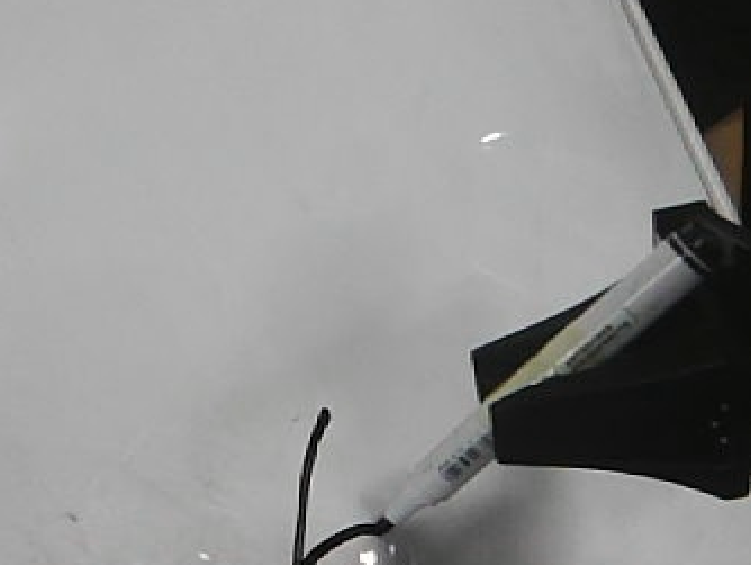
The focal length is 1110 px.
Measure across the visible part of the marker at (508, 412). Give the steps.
Actual size ≈ 12.5 cm
Opposite edges: (380, 525), (688, 255)
Size in pixels = √((688 - 380)² + (525 - 255)²) = 410 px
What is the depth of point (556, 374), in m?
0.313
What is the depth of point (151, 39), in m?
0.338
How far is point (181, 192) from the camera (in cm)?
32.8
